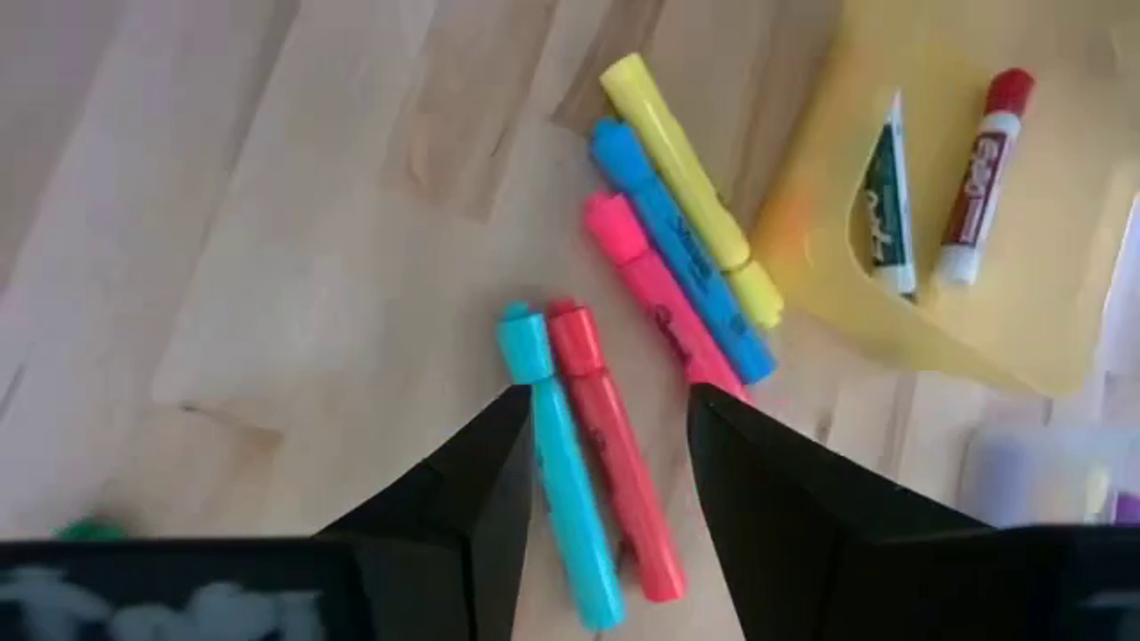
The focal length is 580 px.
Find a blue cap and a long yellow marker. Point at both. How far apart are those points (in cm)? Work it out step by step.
Blue cap: at (524, 340), depth ≈ 21.1 cm
Long yellow marker: at (627, 81), depth ≈ 22.5 cm
Offset across the image ≈ 10.8 cm
Depth offset = 22.5 - 21.1 = 1.4 cm
Distance = √(offset across the image² + depth offset²) = √(10.8² + 1.4²) = 10.9 cm
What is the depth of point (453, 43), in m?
0.223
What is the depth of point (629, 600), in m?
0.232
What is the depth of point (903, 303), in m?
0.202
